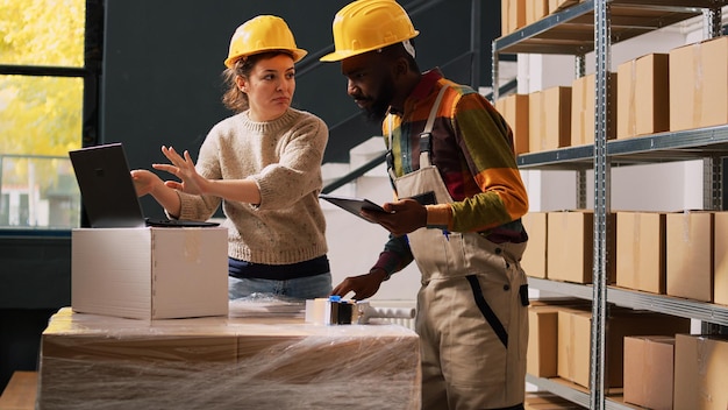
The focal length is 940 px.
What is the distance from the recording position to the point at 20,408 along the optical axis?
435cm

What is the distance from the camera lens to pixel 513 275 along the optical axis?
2215 mm

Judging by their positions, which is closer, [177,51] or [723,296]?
[723,296]

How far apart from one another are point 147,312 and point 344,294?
501 mm

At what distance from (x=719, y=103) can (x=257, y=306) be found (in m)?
1.50

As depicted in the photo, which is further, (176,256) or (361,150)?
(361,150)

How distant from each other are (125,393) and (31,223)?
389cm

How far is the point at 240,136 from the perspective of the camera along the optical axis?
2.79 metres

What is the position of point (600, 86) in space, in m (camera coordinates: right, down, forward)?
(0.87, -0.43, 3.43)

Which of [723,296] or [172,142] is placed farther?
[172,142]

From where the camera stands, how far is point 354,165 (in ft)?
19.0

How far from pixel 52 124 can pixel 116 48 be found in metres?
0.59

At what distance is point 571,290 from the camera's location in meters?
3.75

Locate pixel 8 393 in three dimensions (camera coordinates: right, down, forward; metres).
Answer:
(-1.79, 0.95, 4.73)

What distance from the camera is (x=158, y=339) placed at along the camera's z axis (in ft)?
5.95

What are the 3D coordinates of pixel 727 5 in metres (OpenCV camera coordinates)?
(1.33, -0.73, 3.44)

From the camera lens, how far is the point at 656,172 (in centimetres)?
550

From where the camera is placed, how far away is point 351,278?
2.34m

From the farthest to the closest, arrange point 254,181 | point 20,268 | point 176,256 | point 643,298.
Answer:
point 20,268 > point 643,298 > point 254,181 > point 176,256

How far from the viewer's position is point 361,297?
2.35 metres

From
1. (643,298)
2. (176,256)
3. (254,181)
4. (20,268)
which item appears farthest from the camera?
(20,268)

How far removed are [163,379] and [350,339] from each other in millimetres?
370

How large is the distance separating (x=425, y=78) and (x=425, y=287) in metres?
0.51
